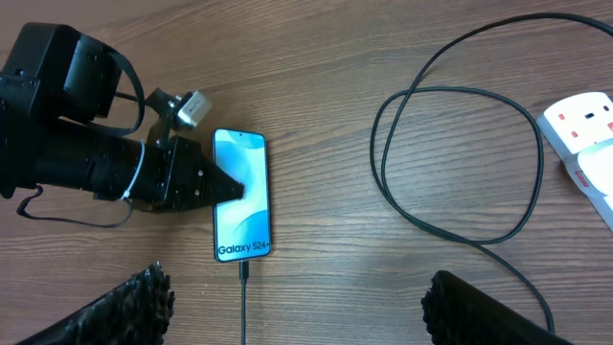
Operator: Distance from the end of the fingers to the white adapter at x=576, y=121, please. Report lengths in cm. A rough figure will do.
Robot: 38cm
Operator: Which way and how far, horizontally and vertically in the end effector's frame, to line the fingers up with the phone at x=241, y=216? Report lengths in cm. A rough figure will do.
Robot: 8cm to the left, 14cm down
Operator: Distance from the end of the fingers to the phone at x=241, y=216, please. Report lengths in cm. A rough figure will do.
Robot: 29cm
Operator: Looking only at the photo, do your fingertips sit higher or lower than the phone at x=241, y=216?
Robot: lower
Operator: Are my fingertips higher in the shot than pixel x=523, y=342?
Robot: yes
